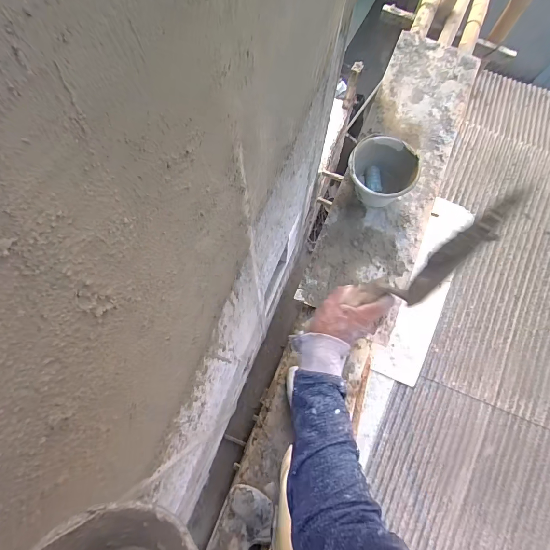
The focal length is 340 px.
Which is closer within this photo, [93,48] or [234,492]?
[93,48]

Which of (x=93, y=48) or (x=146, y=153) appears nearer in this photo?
(x=93, y=48)

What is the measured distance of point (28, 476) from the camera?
1.814ft

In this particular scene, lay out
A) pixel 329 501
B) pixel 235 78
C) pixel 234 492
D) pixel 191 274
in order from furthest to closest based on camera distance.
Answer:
pixel 234 492 > pixel 191 274 > pixel 235 78 > pixel 329 501

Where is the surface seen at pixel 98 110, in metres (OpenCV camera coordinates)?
(-0.212, -0.197, 0.412)

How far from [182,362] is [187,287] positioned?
362 mm

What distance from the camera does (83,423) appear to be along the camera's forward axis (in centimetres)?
66.8

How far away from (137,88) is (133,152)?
8.7cm

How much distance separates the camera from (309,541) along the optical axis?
0.35m

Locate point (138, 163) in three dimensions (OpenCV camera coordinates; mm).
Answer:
(-211, -172, 531)

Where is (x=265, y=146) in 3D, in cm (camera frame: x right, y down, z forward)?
(-3.2, -43.2, 115.6)

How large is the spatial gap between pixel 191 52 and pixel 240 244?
2.668 ft

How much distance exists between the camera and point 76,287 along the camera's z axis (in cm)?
49.7

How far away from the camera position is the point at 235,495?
1117 mm

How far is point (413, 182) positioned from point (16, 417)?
127.1cm

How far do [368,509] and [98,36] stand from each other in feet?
1.93

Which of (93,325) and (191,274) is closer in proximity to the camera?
(93,325)

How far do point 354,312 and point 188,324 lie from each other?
714 millimetres

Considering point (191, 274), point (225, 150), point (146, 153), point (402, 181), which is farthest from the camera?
point (402, 181)

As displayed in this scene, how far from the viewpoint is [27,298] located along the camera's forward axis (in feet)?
1.37

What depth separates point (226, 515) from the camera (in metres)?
1.13

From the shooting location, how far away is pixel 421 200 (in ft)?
4.55

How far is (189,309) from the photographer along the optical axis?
1.02 m
